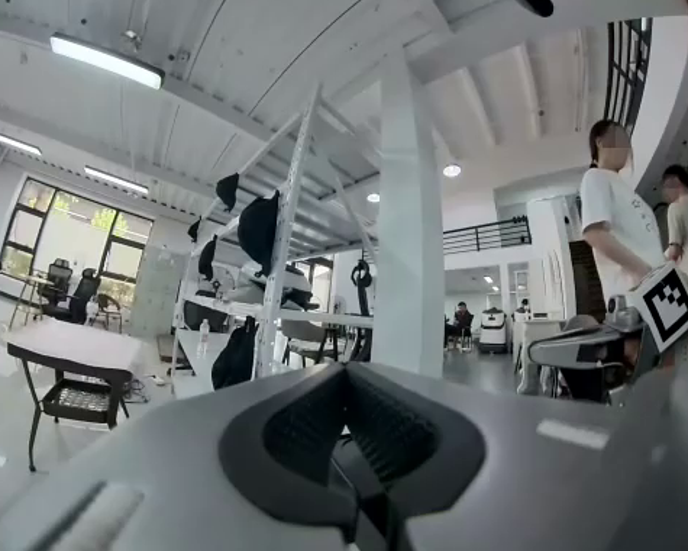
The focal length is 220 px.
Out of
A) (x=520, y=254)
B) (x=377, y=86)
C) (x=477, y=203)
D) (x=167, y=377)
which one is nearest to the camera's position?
(x=377, y=86)

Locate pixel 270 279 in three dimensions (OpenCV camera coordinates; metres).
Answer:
(-0.220, 0.012, 0.632)

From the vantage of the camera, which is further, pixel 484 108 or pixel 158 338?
pixel 158 338

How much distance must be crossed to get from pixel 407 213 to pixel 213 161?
10.624ft

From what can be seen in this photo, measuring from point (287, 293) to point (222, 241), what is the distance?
0.870m

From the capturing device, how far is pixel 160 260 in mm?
4018

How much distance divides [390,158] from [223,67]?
185.1cm

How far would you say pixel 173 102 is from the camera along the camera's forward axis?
1.602 metres

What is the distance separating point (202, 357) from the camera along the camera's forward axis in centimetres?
135.0

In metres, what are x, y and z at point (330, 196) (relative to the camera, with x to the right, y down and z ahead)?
(-0.097, -0.583, 1.544)

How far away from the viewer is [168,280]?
13.613 feet

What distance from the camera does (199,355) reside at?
1362 millimetres

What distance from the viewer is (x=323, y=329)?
1684mm

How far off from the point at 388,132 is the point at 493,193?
21.855 ft

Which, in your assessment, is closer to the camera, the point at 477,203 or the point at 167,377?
the point at 167,377

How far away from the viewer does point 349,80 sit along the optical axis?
149.7 centimetres

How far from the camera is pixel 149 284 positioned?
3.845 metres

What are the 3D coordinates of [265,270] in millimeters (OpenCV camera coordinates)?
(-237, -13, 641)

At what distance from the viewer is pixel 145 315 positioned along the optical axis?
146.85 inches

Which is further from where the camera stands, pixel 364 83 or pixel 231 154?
pixel 231 154

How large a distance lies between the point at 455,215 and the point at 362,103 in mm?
6025

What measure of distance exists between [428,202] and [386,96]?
2.866 feet

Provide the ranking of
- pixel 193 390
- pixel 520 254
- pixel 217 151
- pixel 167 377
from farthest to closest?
pixel 520 254
pixel 217 151
pixel 167 377
pixel 193 390
